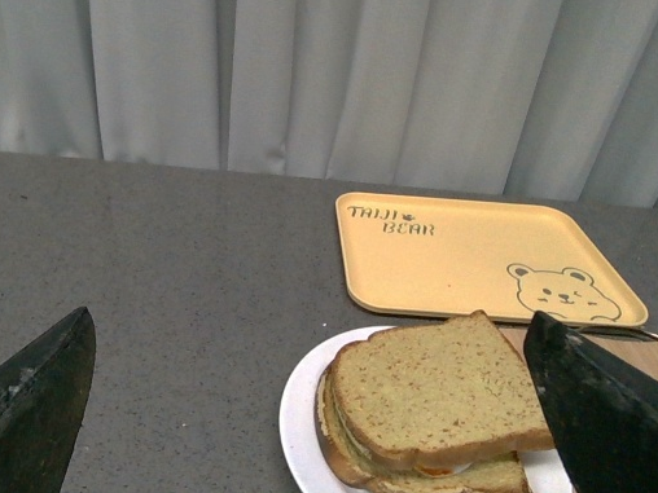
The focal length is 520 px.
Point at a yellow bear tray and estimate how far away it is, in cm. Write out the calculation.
Location: (422, 256)
Edges: (343, 250), (614, 269)
Apparent span = sqrt((614 - 343)^2 + (269 - 250)^2) = 272 px
Real span: about 31.5 cm
Distance = focal length * real span / apparent span = 520 * 31.5 / 272 = 60.2 cm
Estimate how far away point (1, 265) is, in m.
0.551
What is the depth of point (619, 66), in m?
0.635
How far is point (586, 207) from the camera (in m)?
0.743
